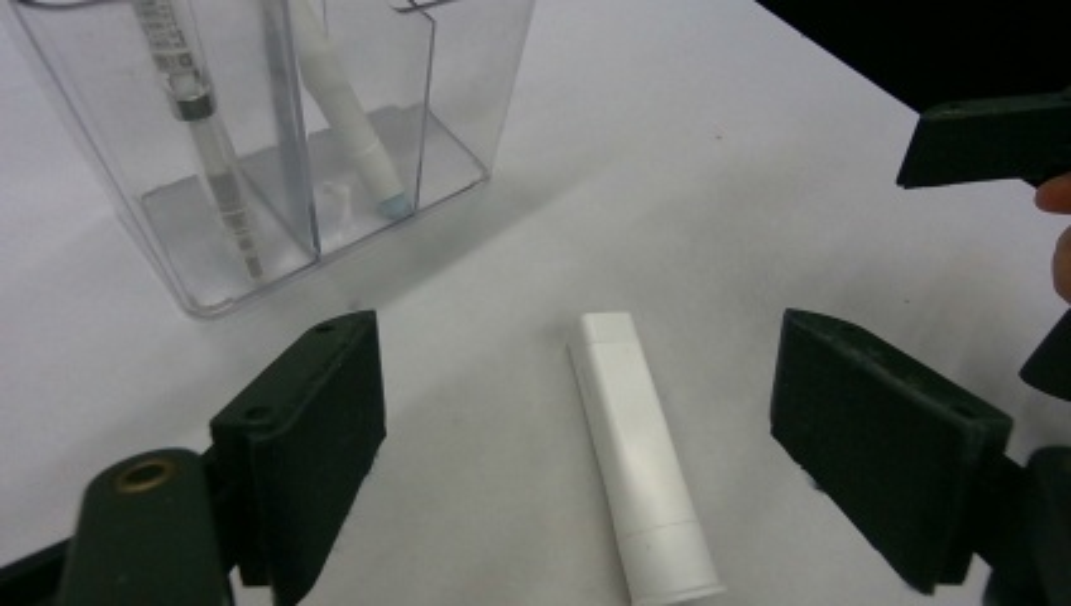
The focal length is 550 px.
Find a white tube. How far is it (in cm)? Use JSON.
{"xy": [670, 574], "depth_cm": 14.1}
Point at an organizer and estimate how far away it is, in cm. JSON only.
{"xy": [284, 119], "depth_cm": 13.8}
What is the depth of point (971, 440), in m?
0.062
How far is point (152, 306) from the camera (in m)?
0.172
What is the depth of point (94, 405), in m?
0.153
